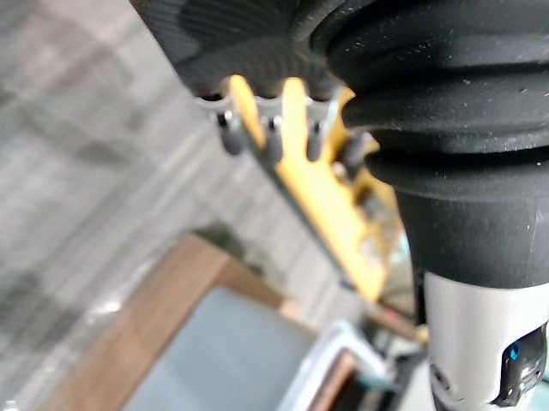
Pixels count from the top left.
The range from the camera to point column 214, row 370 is 43.9 centimeters.
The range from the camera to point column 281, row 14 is 7.2 centimeters.
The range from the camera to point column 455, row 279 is 6.8 centimeters.
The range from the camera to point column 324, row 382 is 34.3 centimeters.
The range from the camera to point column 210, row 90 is 10.8 centimeters.
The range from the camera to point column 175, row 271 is 60.9 centimeters.
